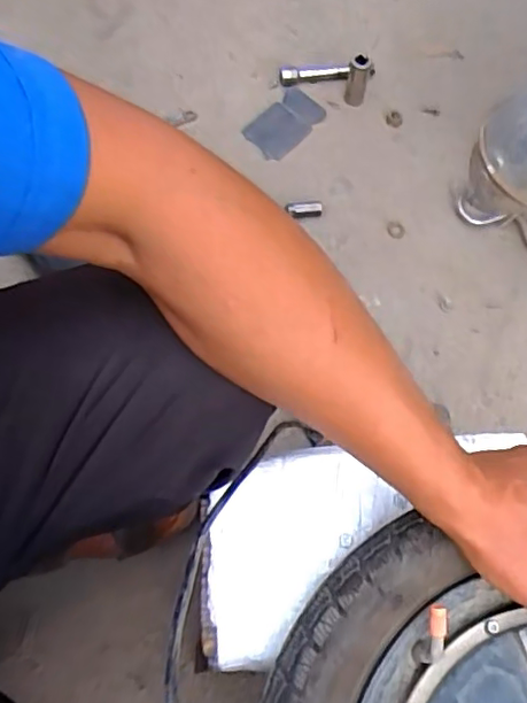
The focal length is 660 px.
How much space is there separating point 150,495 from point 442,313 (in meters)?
0.522

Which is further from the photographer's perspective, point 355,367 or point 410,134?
point 410,134

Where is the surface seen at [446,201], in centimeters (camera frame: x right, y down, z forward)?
(26.3, -21.4, 89.6)

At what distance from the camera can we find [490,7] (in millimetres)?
1103

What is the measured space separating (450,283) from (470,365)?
0.116 m

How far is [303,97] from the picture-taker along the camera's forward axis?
960 millimetres

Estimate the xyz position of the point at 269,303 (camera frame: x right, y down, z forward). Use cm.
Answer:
(0.5, -2.3, 30.9)

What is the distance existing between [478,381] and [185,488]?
501 millimetres

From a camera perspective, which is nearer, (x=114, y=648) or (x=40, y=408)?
(x=40, y=408)

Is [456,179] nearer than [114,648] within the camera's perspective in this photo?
No

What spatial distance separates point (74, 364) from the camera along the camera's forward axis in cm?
38.9

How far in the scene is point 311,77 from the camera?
3.190ft

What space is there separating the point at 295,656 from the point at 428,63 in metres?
0.926

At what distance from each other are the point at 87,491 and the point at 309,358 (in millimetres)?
181

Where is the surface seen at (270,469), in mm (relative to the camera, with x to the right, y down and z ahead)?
(9, 85, 492)

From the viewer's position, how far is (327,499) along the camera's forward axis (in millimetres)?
487

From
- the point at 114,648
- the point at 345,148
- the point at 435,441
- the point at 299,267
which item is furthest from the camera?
the point at 345,148

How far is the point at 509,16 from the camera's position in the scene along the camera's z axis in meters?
1.078

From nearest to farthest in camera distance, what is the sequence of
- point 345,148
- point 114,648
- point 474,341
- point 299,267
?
point 299,267, point 114,648, point 474,341, point 345,148

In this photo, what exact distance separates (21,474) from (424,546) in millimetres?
248

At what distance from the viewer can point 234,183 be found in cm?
30.2

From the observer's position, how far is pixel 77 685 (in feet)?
2.277

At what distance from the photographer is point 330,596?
414 millimetres
